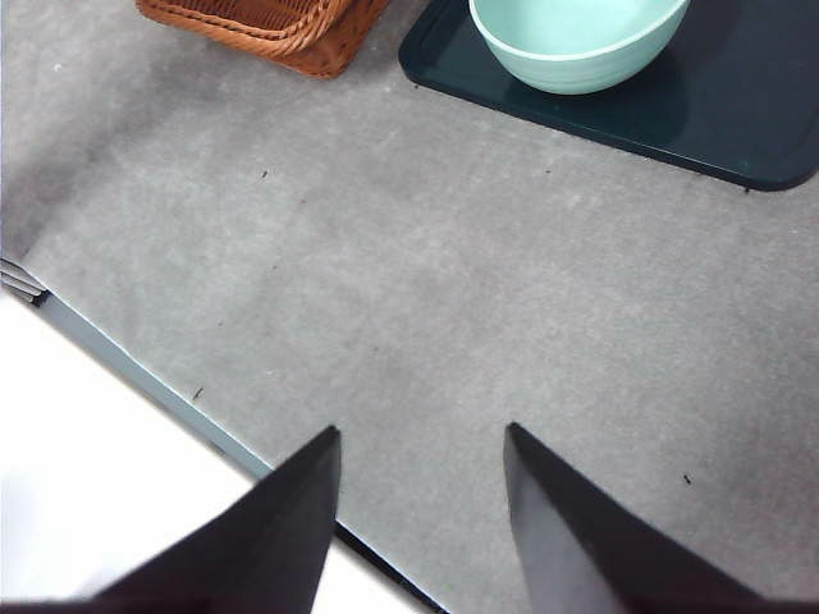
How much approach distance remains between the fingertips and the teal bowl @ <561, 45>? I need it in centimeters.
29.1

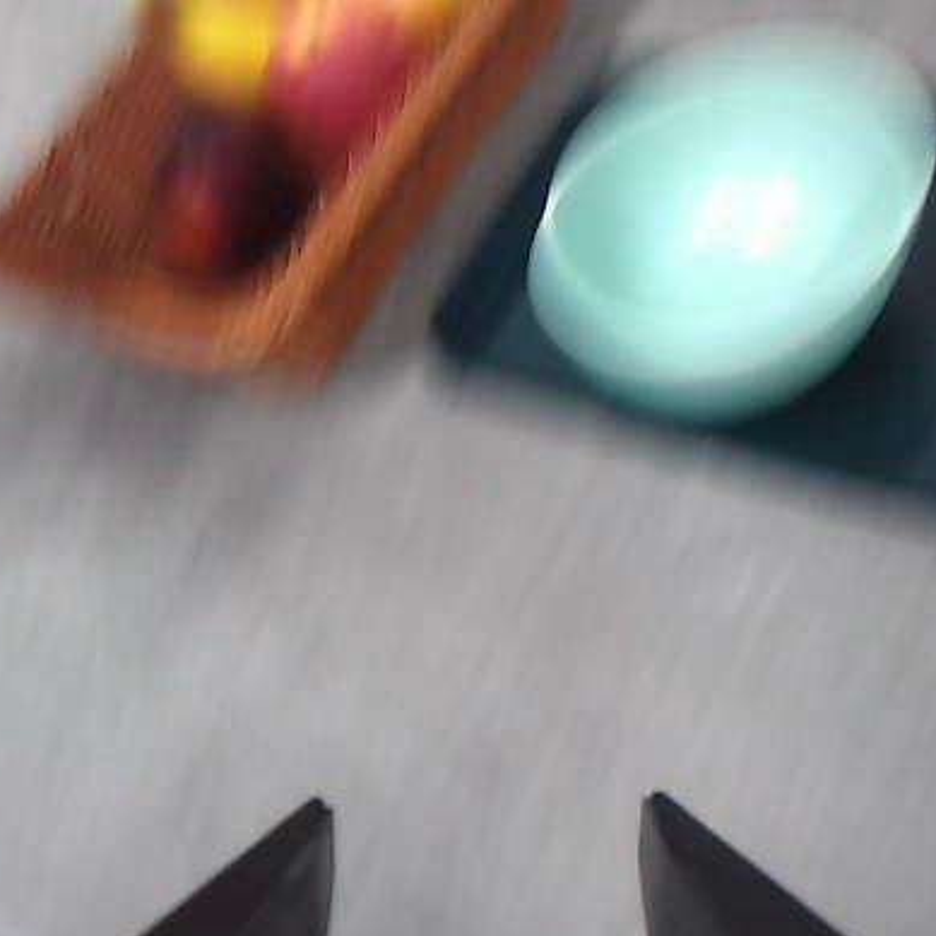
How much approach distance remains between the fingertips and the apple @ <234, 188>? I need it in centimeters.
38.6

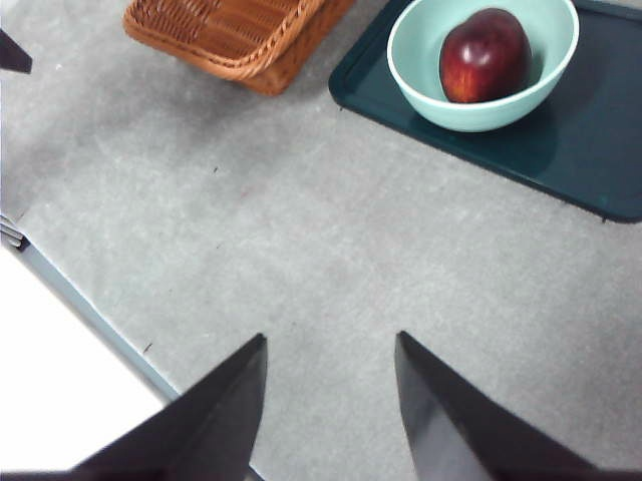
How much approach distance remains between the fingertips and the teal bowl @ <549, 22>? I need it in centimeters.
23.8

